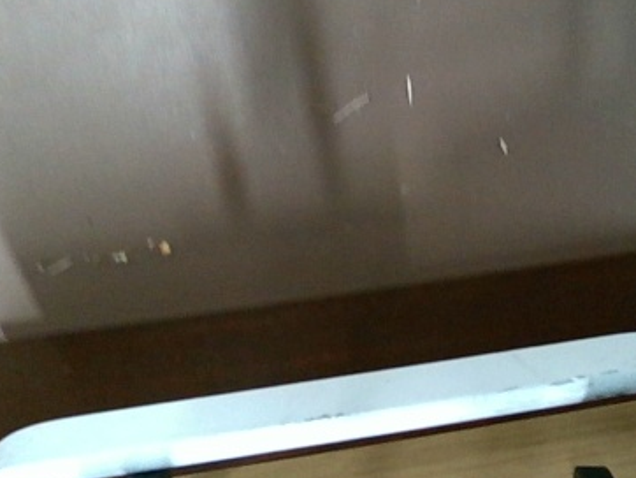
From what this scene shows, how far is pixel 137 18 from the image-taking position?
252 mm

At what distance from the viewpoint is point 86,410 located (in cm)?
26.6

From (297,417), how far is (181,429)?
0.026 metres

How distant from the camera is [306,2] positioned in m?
0.248

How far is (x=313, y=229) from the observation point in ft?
0.972

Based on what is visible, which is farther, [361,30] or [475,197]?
[475,197]

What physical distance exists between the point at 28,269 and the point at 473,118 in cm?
19.6

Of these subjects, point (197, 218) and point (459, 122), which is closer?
point (459, 122)

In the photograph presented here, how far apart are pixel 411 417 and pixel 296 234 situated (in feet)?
0.510

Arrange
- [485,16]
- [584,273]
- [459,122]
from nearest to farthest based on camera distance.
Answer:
[485,16] < [459,122] < [584,273]

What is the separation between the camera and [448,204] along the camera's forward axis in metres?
0.291

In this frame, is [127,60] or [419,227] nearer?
[127,60]

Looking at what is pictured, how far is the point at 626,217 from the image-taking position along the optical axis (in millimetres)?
293

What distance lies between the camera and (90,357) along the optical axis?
0.976ft

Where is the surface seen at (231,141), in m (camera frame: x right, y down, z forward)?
(-0.033, -0.039, 0.276)

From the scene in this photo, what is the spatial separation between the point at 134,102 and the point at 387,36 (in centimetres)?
9.9

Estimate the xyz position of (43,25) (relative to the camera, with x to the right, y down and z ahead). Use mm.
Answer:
(-96, -75, 253)

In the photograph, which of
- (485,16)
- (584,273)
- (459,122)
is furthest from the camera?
(584,273)

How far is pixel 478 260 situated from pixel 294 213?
3.39 inches

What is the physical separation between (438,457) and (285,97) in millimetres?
150

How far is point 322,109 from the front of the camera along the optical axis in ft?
0.882

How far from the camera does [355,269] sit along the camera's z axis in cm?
30.6

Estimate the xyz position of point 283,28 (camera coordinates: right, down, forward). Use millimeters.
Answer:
(-12, -77, 253)
